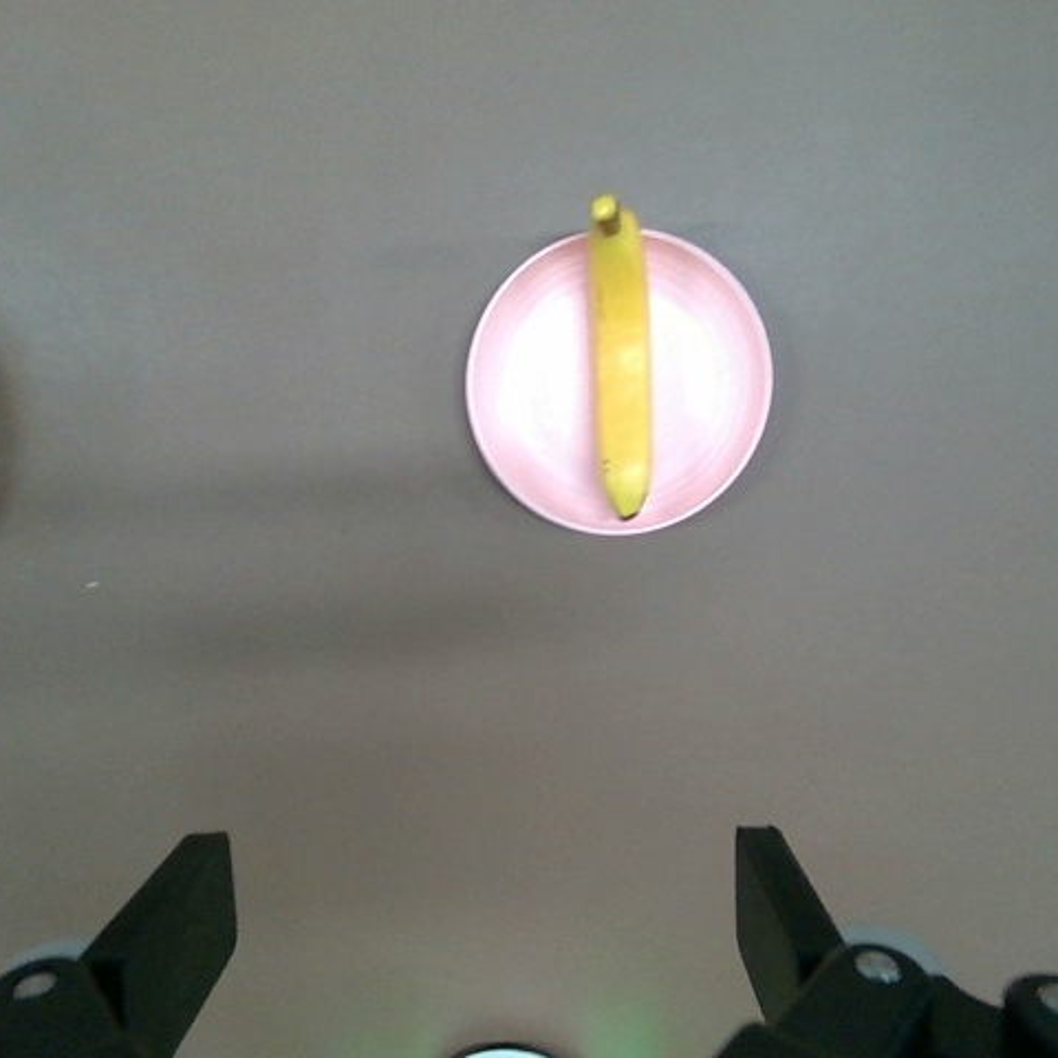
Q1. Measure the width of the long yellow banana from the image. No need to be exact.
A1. I'd estimate 34 millimeters.

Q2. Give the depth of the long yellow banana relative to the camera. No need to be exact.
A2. I'd estimate 487 millimeters.

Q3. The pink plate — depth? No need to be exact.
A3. 563 millimeters, roughly.

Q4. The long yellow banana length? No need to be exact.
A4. I'd say 190 millimeters.

